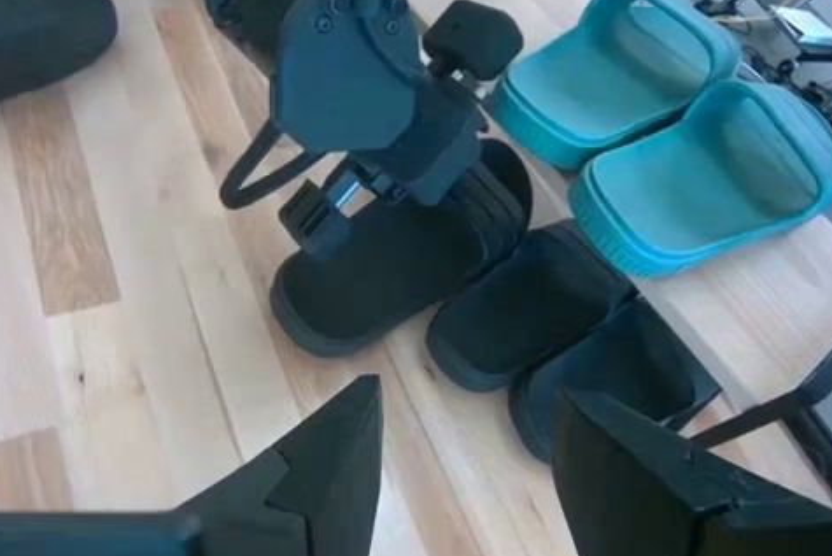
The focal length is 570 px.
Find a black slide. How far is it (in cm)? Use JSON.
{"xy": [547, 295], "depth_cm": 45.8}
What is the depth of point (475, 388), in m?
0.42
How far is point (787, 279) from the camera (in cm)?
36.7
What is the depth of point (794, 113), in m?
0.35
